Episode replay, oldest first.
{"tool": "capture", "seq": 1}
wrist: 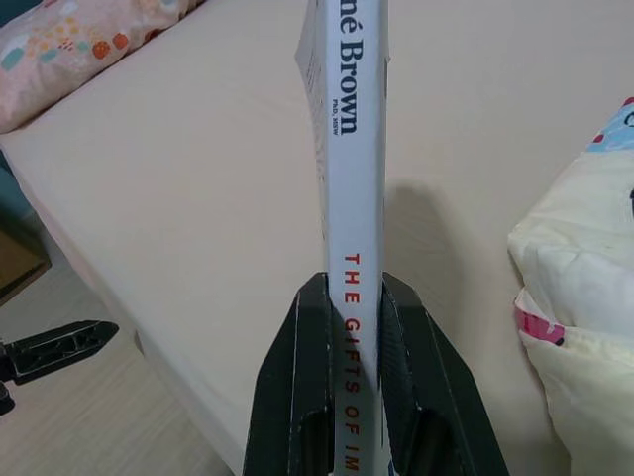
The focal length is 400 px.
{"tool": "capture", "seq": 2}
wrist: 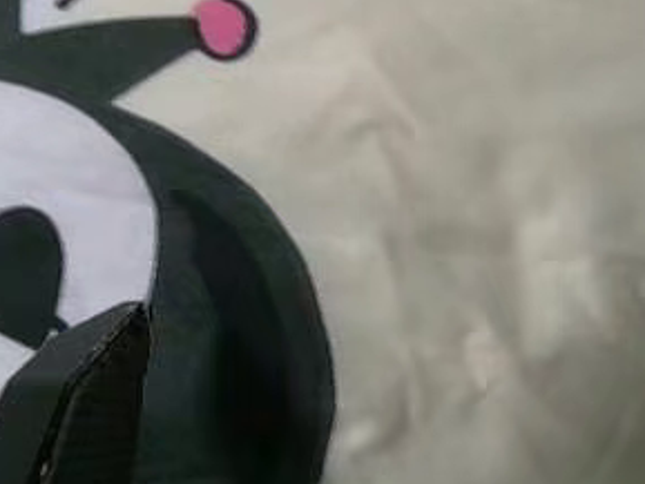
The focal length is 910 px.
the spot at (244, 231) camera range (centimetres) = 14.9
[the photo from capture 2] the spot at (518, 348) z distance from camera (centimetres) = 15.7
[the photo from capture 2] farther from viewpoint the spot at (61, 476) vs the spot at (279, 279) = spot at (279, 279)
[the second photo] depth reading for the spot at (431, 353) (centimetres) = 15.5
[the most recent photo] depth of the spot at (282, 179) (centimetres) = 15.1
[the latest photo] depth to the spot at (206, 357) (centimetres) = 14.7
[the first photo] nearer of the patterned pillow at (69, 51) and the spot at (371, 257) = spot at (371, 257)
